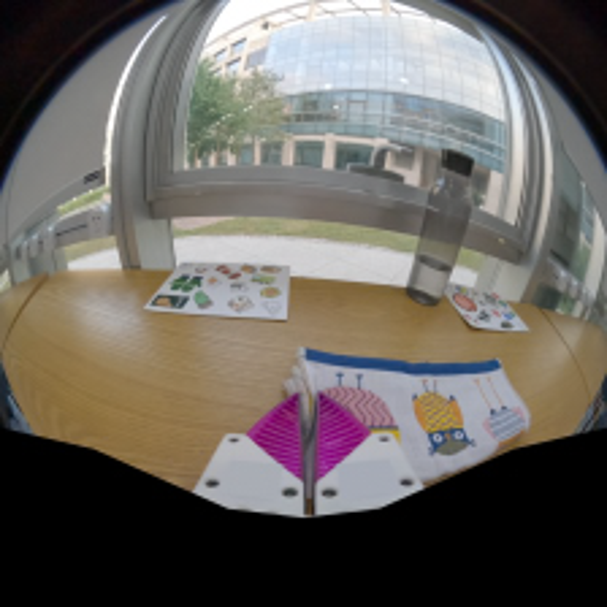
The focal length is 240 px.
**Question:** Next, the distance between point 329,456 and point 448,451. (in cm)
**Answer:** 13.9 cm

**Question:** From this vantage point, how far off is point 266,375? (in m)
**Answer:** 0.227 m

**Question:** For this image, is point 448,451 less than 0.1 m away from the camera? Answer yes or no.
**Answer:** no

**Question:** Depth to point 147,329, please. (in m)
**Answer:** 0.258 m

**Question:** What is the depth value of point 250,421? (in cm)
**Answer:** 18.2 cm

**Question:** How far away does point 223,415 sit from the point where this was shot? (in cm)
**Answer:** 18.3 cm

